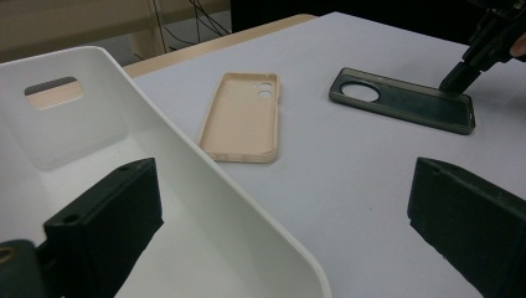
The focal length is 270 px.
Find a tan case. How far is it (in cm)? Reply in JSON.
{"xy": [238, 139], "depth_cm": 29.2}
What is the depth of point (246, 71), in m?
0.41
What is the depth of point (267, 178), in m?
0.25
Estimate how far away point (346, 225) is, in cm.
21.4
